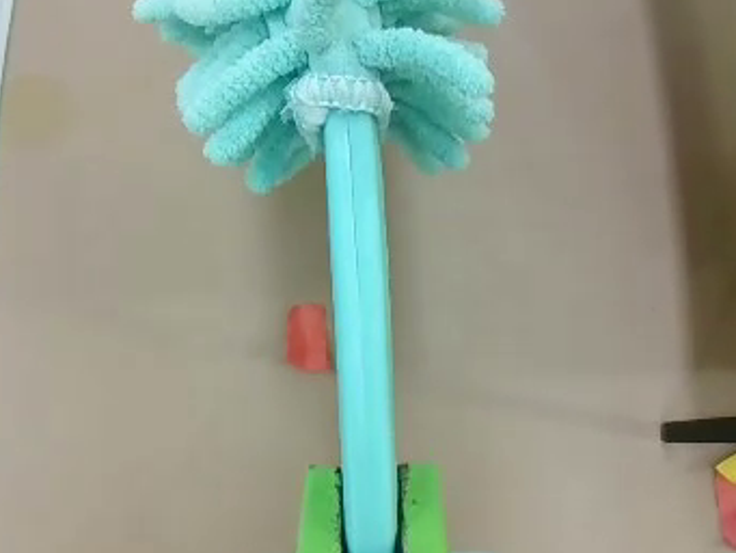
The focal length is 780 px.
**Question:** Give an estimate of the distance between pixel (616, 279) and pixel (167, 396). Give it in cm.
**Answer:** 26.1 centimetres.

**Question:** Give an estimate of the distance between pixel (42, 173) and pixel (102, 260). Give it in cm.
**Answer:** 6.9 centimetres.

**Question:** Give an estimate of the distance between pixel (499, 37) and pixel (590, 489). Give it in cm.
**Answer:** 26.9 centimetres.

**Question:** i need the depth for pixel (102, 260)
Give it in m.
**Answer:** 0.429 metres.

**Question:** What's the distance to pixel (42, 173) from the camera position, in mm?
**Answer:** 437 millimetres.

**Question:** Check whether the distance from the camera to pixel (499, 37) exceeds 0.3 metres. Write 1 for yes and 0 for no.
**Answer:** 1

